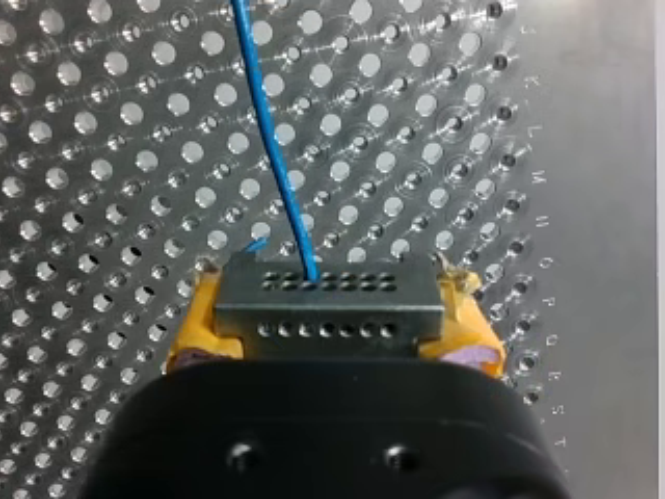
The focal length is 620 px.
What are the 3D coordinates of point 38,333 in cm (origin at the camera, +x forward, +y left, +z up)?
(29.7, 14.1, -4.0)

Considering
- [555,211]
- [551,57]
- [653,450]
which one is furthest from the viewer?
[653,450]

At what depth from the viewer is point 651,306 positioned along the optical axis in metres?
0.29

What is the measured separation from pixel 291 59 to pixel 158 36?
5.4cm

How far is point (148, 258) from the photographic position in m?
0.28

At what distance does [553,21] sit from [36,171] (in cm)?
22.3

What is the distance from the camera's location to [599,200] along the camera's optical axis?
0.27m

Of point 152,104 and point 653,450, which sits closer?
point 152,104

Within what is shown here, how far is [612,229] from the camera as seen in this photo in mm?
279

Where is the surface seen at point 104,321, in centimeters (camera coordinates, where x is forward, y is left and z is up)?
(29.4, 10.8, -3.4)

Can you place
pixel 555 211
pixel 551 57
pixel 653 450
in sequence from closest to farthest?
pixel 551 57 → pixel 555 211 → pixel 653 450

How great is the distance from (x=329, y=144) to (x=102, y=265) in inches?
4.63

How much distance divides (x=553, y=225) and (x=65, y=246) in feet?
0.72

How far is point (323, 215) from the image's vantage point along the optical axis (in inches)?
10.87

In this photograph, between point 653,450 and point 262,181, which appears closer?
point 262,181

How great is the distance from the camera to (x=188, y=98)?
0.847 ft

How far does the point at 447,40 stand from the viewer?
25.0 centimetres

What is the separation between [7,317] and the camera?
29.4 cm

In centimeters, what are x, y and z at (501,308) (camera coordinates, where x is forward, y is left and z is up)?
(29.3, -8.0, -2.8)

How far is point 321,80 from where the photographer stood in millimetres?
255

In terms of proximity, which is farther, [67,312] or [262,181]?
[67,312]

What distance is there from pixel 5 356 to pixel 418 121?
0.23 metres

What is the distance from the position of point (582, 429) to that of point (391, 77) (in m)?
0.20
